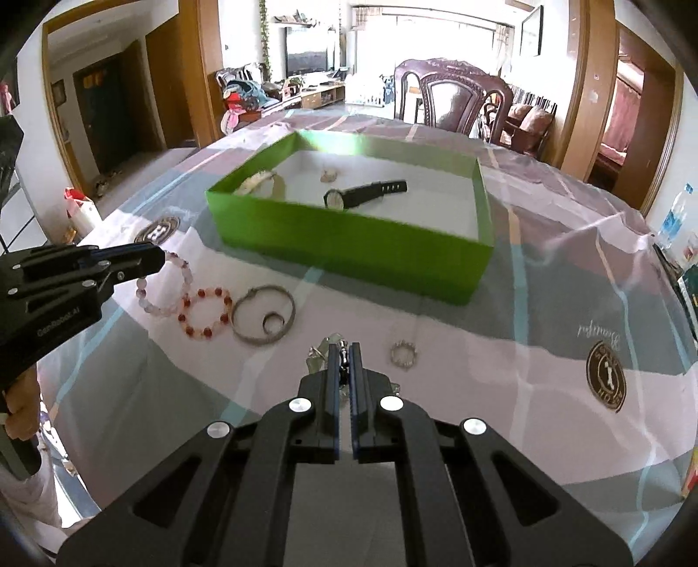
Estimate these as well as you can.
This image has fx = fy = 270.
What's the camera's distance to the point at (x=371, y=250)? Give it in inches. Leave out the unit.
8.8
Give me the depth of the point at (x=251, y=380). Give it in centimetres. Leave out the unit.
18.8
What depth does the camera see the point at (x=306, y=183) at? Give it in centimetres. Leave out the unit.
38.1
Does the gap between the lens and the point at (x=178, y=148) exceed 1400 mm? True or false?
true
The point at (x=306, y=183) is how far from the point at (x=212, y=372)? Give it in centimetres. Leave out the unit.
29.7
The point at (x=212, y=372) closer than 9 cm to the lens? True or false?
false
